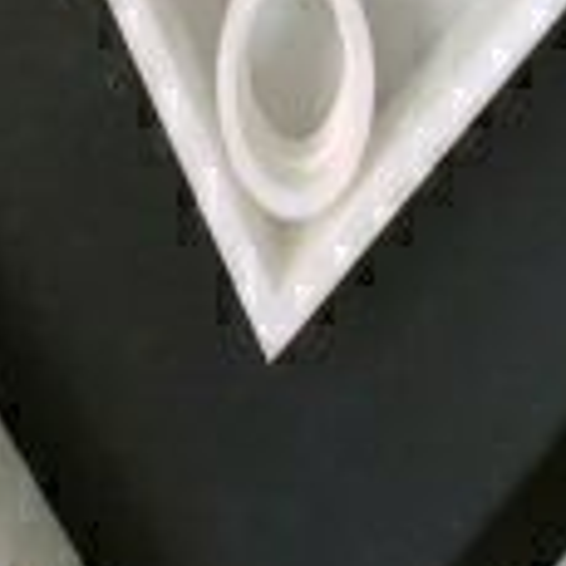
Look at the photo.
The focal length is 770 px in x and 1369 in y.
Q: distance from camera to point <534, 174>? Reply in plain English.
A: Looking through the camera, point <534, 174> is about 19.2 centimetres away.
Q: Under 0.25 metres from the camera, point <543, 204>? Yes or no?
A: yes
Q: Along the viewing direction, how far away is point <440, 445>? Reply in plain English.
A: In this image, the depth of point <440, 445> is roughly 20.5 centimetres.
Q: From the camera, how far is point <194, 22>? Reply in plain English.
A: Measured from the camera, point <194, 22> is 18.1 centimetres away.
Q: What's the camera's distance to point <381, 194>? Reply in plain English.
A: Seen from the camera, point <381, 194> lies at a depth of 16.1 centimetres.
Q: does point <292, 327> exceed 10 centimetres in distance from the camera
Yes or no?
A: yes
